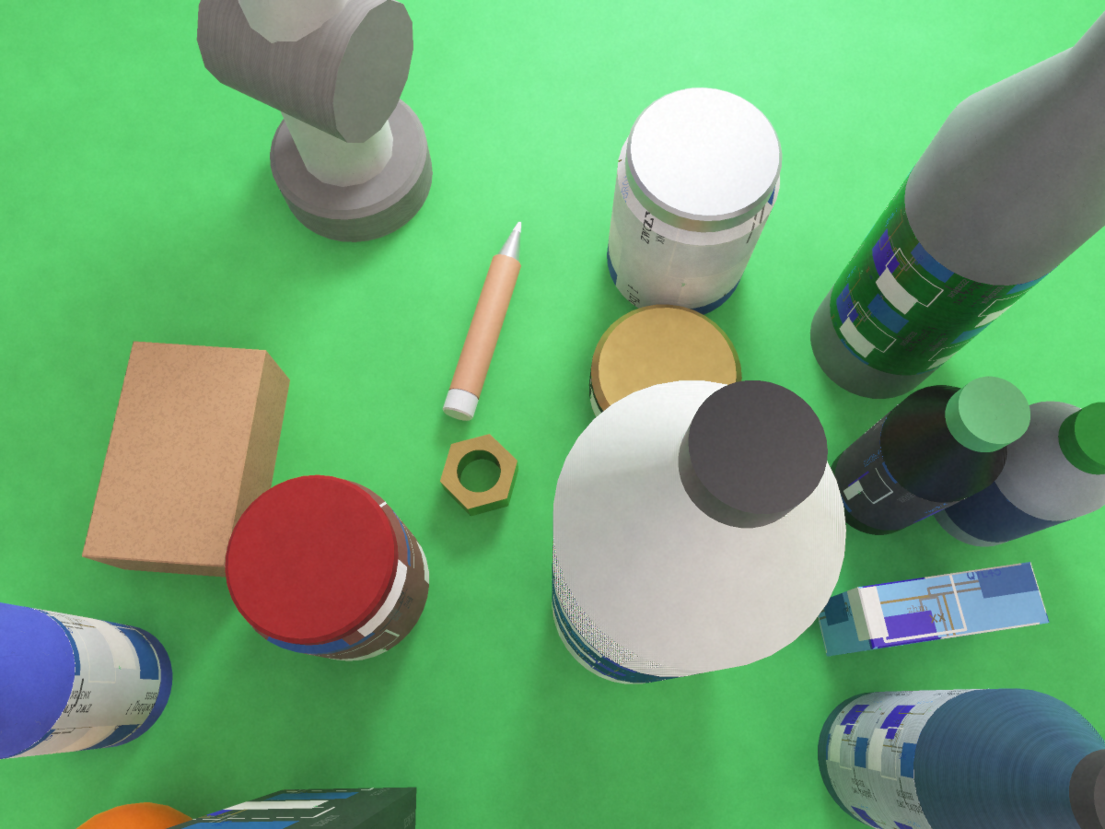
Input: what is distance of the bottle seen at (1038, 478) to the camera
Give it in centimetres.
Output: about 40.7 cm
Input: How far from the camera would you say point (205, 87) is? Give it in centimetres.
Output: about 58.9 cm
Input: State how much farther from the camera point (80, 72) is than point (1029, 624). Give it in centimetres.
Output: about 18.3 cm
Input: Distance to point (820, 200) exceeds distance to point (983, 500) by how much? Give it in centimetres.
Output: about 11.8 cm
Input: Which is at less depth: point (311, 580) or point (232, 624)?
Output: point (311, 580)
Input: depth from camera for the jar seen at (692, 198)
Give it in centimetres.
Output: about 43.0 cm
Input: how far is it the bottle seen at (1038, 478) to the jar seen at (692, 198)
Give it in centimetres.
Output: about 20.9 cm
